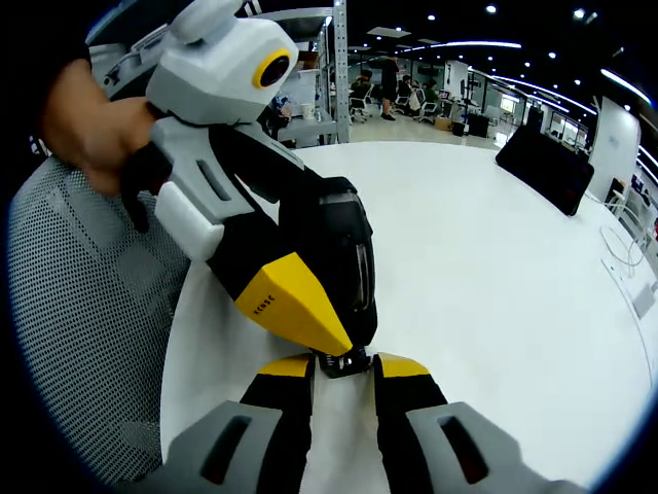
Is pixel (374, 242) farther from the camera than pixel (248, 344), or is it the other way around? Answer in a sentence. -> For pixel (374, 242) versus pixel (248, 344), the deeper object is pixel (374, 242).
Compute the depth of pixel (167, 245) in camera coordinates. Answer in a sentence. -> Pixel (167, 245) appears at a camera distance of 0.181 m.
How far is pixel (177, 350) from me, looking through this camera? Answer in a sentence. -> Along the camera's viewing axis, pixel (177, 350) is 0.122 m out.
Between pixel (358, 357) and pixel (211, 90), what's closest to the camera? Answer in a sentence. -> Of the two, pixel (358, 357) and pixel (211, 90), the one nearest the camera is pixel (211, 90).
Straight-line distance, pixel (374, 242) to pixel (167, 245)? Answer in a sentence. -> Between pixel (374, 242) and pixel (167, 245), the distance is 0.218 m.
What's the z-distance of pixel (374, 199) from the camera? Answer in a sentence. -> By my estimate, pixel (374, 199) is 0.255 m from the camera.
